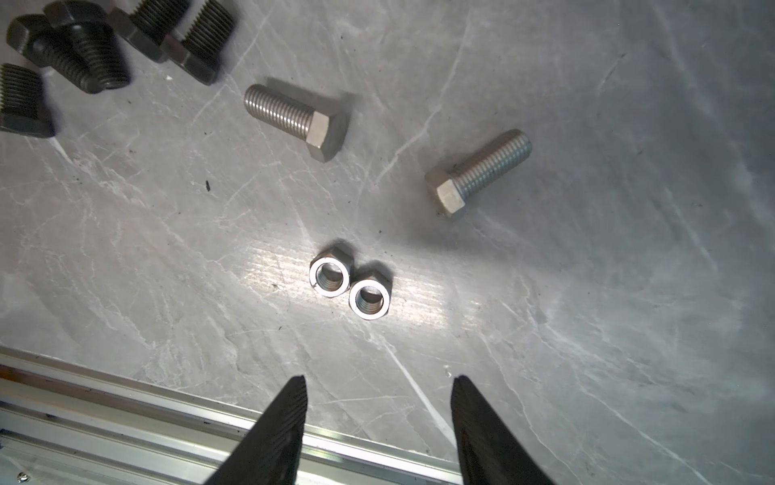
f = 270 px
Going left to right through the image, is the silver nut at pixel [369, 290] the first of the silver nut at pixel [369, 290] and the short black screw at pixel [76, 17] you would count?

no

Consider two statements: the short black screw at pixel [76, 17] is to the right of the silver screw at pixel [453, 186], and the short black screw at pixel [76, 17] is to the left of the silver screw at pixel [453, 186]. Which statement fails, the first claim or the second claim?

the first claim

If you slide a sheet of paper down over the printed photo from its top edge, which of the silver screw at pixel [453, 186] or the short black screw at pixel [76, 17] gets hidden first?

the short black screw

